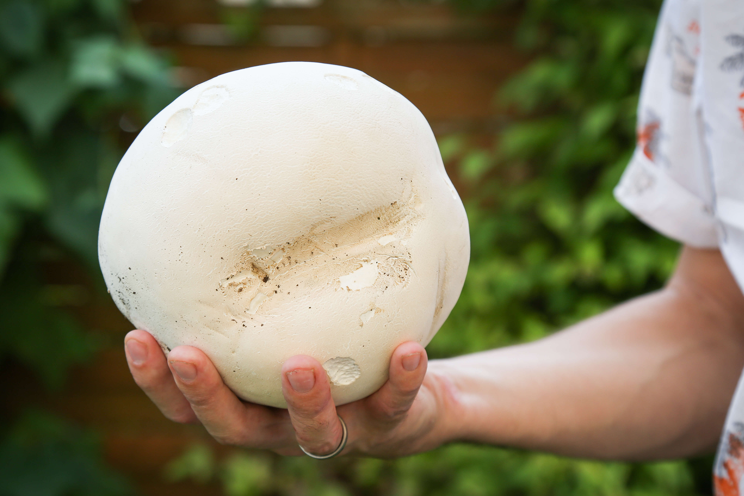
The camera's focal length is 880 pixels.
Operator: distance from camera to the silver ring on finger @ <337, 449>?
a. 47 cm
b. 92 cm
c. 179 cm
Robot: a.
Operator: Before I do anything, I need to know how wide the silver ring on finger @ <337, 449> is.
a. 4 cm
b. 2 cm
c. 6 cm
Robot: b.
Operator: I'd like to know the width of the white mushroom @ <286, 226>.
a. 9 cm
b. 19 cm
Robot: b.
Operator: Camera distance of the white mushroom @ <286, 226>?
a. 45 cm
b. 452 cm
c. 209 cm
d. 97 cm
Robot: a.
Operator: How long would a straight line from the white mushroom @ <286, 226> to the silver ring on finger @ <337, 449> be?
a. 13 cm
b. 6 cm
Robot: a.
